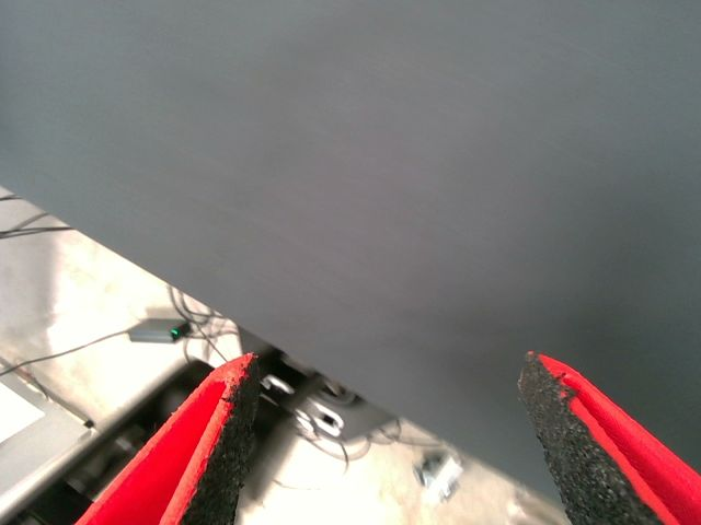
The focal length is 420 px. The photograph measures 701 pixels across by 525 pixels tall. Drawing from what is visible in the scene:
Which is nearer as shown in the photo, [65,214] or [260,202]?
[260,202]

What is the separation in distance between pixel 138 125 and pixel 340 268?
0.138 metres

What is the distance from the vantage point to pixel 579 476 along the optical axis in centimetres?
7.5

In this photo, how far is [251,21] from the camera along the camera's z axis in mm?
190

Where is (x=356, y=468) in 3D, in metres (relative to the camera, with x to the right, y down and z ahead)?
(0.011, 0.691, 1.463)

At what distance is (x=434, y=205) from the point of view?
0.189 m

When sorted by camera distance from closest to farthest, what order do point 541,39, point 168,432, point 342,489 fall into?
point 168,432 < point 541,39 < point 342,489

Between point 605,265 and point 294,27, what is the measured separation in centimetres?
16.6

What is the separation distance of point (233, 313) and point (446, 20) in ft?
0.598

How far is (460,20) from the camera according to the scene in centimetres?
16.1

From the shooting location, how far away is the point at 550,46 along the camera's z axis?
0.155 m

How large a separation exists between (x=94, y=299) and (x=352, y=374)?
1860 millimetres

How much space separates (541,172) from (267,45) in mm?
133

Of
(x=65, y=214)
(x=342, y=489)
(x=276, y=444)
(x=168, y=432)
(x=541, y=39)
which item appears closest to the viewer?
(x=168, y=432)

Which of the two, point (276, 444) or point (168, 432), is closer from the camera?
point (168, 432)

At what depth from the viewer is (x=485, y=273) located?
0.621 ft

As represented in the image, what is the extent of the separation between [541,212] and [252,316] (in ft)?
0.526

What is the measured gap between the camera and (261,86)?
19.8cm

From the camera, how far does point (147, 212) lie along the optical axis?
0.813 feet

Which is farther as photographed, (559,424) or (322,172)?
(322,172)

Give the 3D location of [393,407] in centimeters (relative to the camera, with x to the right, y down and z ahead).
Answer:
(2.2, 7.4, 22.6)

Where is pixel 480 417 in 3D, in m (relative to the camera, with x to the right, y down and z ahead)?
(0.063, 0.073, 0.208)

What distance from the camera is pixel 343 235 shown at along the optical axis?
209mm
